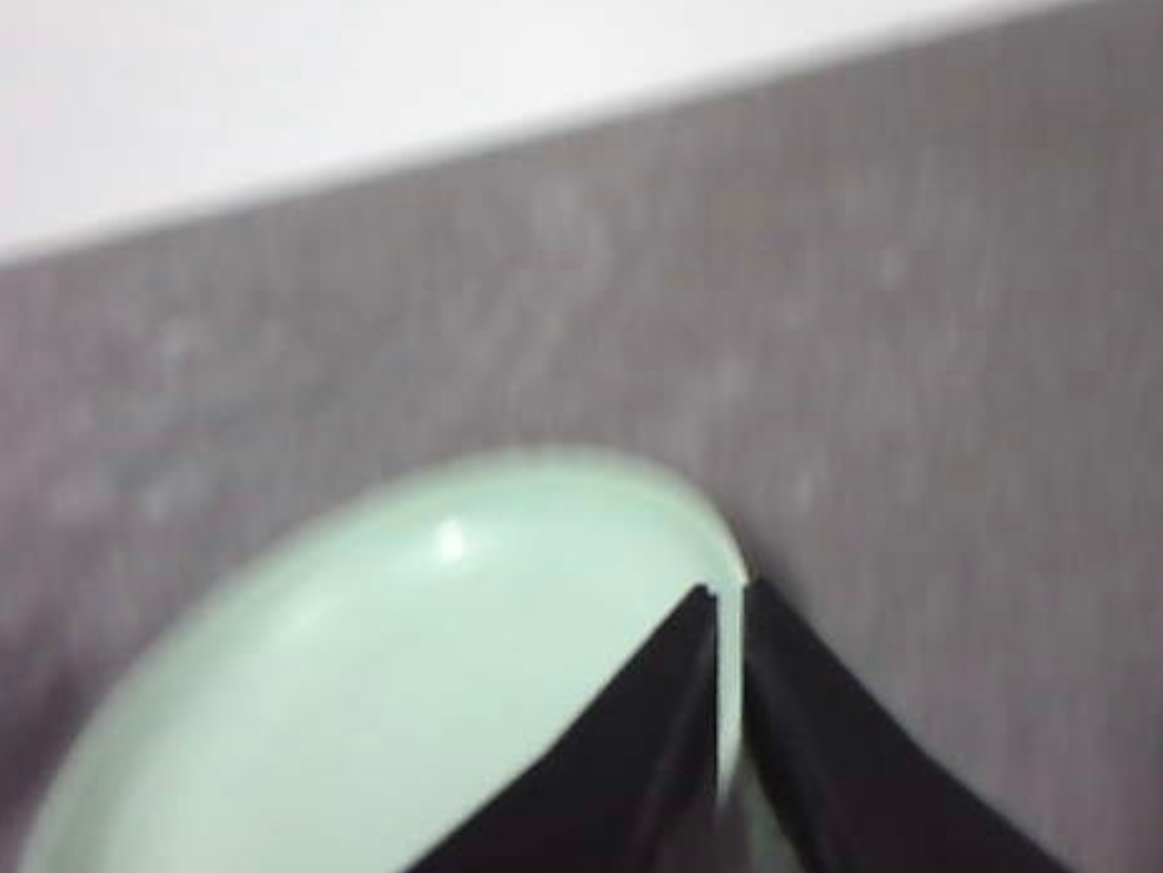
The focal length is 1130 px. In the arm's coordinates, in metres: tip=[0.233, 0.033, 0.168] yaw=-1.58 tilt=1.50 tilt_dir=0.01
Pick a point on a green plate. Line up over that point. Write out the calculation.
Green plate: at (377, 720)
Where the gripper would land: below the picture
Error right in the picture ≈ -0.150 m
Error up in the picture ≈ 0.158 m
Picture right, in the arm's axes = (cos(yaw), sin(yaw)) = (cos(-1.58), sin(-1.58)) = (-0.009, -1.000)
Picture up, in the arm's axes = (-sin(yaw), cos(yaw)) = (1.000, -0.009)
Move = error right · picture right + error up · picture up = -0.150 · (-0.009, -1.000) + 0.158 · (1.000, -0.009) = (0.159, 0.149) m
Goal = tip + move = (0.233, 0.033) + (0.159, 0.149) = (0.392, 0.182) m
Length of the move = √(0.159² + 0.149²) = 0.218 m
Lined up to begin with (within 0.02 m)? 0.218 ≥ 0.02, so no
